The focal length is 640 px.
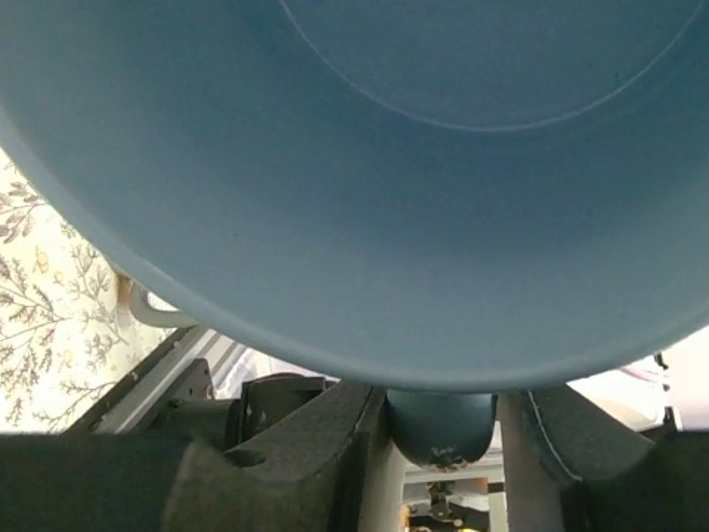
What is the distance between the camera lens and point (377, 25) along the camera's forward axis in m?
0.122

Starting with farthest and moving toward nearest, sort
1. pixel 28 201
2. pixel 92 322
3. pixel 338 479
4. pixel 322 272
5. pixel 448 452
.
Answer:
pixel 92 322
pixel 28 201
pixel 448 452
pixel 322 272
pixel 338 479

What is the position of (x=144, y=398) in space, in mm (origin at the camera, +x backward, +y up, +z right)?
(-564, -109, -170)

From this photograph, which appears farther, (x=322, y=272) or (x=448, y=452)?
(x=448, y=452)

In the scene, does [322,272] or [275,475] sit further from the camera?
[322,272]

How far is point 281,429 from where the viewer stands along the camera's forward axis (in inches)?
3.49

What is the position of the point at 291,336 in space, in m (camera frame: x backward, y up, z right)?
(-0.082, -0.009, -0.007)

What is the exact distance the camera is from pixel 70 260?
1.603 ft

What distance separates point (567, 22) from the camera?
0.374ft

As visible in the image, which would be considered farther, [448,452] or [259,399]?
[259,399]

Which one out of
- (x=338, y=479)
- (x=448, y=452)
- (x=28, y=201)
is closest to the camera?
(x=338, y=479)

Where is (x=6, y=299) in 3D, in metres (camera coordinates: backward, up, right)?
(-0.423, -0.020, -0.206)

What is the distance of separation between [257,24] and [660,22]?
7.4 centimetres

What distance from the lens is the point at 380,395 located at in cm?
10.0

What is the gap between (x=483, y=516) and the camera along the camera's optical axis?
4.295ft

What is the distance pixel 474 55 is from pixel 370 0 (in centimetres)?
2.2

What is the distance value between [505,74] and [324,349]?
0.069 metres

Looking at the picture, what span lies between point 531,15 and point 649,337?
72 mm

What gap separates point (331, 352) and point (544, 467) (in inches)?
1.16

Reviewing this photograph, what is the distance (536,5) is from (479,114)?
0.91 inches

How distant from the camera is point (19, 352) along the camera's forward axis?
0.430m

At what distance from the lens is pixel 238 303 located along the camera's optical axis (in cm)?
8.4

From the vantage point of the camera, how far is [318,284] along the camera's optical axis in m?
0.089
